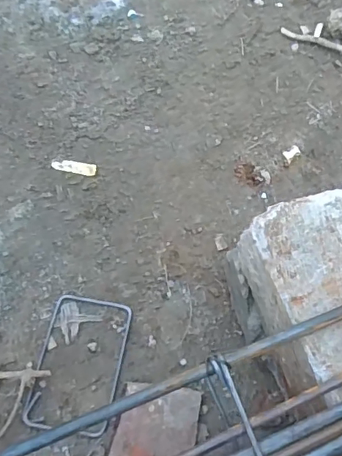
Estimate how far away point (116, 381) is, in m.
0.569
